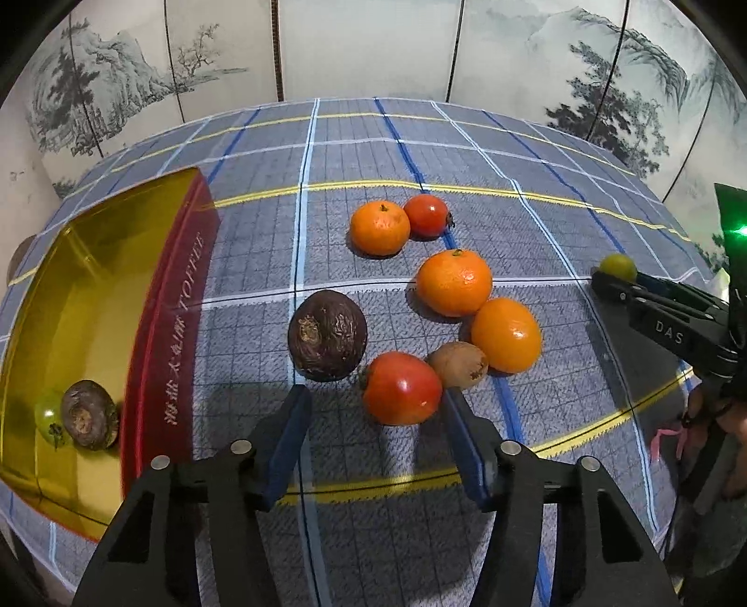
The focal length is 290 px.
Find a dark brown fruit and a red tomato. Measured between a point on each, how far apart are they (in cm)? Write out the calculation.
Dark brown fruit: at (327, 331), depth ≈ 12.3 cm
Red tomato: at (403, 388), depth ≈ 10.9 cm
Difference across the image ≈ 3.8 cm
Depth difference = 12.3 − 10.9 = 1.4 cm
Total distance = √(difference across the image² + depth difference²) = √(3.8² + 1.4²) = 4.0 cm
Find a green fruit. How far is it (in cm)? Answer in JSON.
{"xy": [616, 264], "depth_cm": 16.4}
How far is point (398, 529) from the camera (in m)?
0.100
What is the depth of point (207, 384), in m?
0.131
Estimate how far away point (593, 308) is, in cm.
17.1
